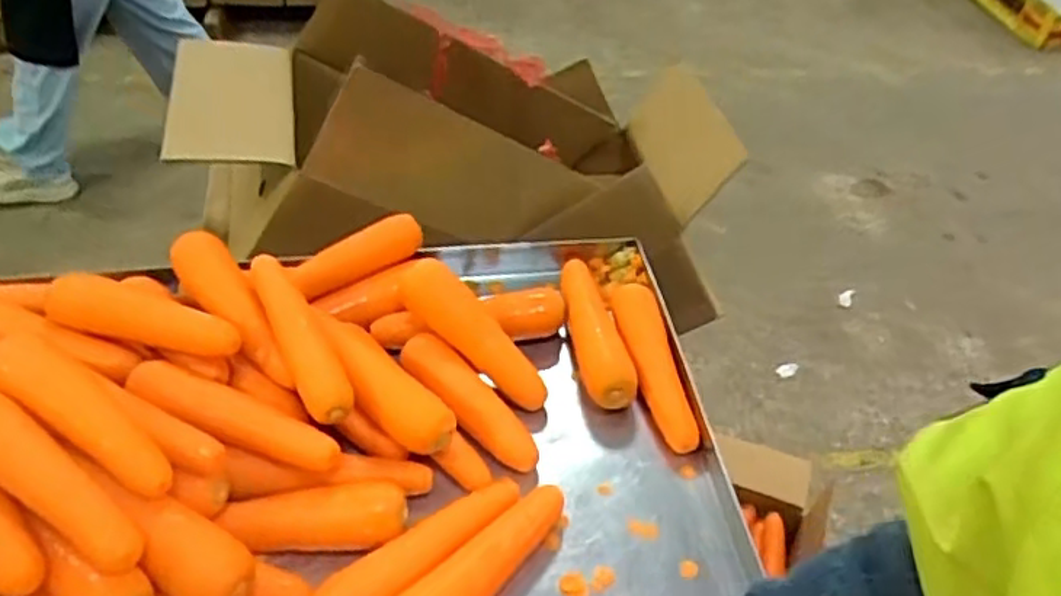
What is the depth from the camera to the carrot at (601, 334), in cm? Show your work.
Edge pixels: (563, 264), (625, 408)
Physical size across the line of sight ≈ 14.0 cm
Apparent size = sqrt((625 - 563)^2 + (408 - 264)^2) = 157 px
Focal length ≈ 820 px
Depth = focal length * physical size / apparent size = 820 * 14.0 / 157 = 73.1 cm
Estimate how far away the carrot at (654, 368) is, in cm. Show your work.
Edge pixels: (626, 283), (687, 453)
Physical size across the line of sight ≈ 15.7 cm
Apparent size = sqrt((687 - 626)^2 + (453 - 283)^2) = 181 px
Depth = focal length * physical size / apparent size = 820 * 15.7 / 181 = 71.1 cm
